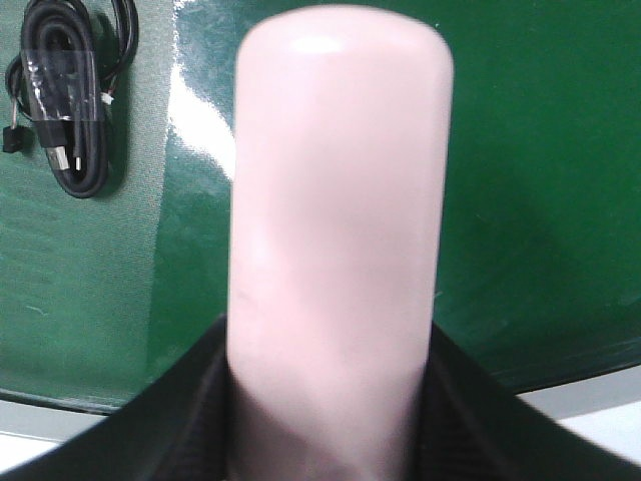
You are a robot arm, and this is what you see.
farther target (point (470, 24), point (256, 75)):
point (470, 24)
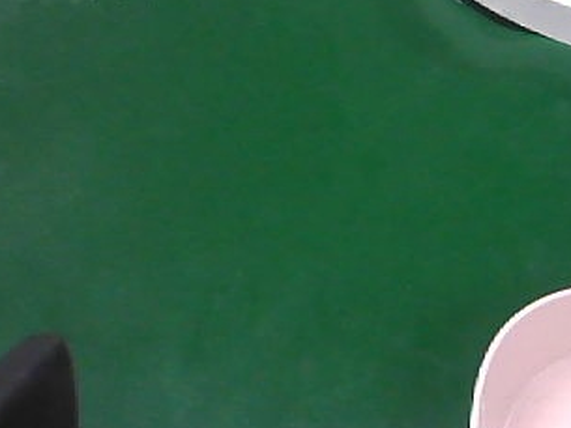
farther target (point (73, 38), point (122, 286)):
point (73, 38)
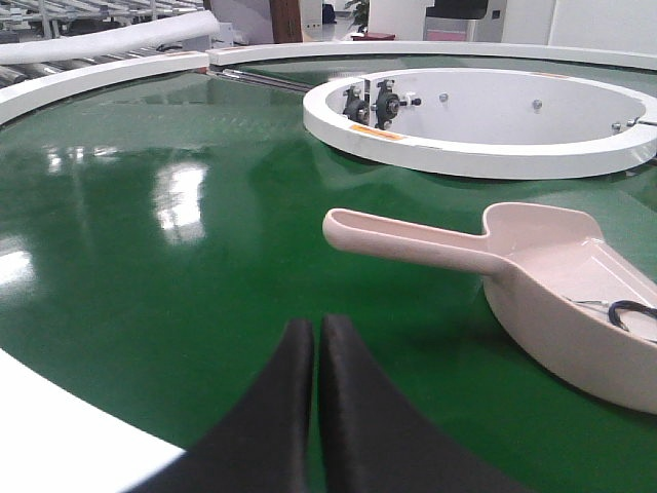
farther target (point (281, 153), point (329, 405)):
point (281, 153)
